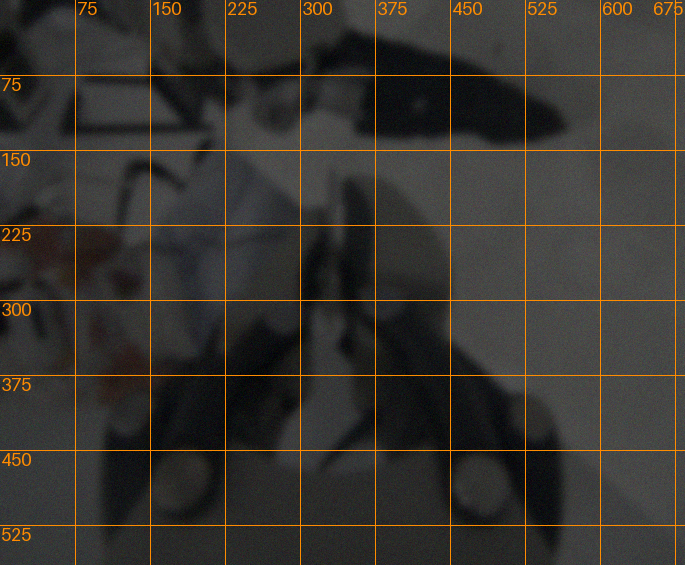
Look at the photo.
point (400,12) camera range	385 millimeters.
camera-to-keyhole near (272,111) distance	147 millimeters.
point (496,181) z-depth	376 millimeters.
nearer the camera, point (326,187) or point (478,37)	Point (478,37).
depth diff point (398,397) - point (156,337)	-845 millimeters.
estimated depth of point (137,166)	1017 millimeters.
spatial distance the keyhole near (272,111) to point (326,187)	395 millimeters.
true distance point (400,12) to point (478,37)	102 millimeters.
